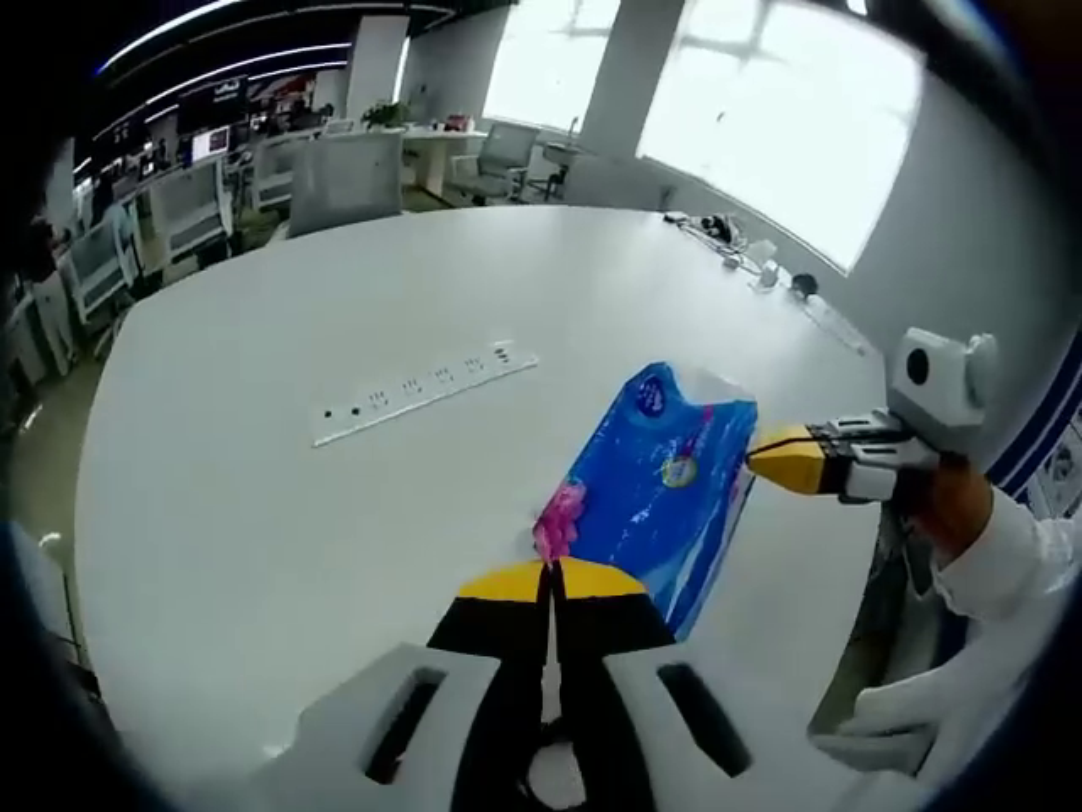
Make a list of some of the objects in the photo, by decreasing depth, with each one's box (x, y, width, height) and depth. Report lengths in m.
gray office chair: [448, 123, 91, 82], 2.381 m
gray office chair: [287, 132, 115, 107], 1.005 m
white power strip: [311, 340, 227, 108], 0.359 m

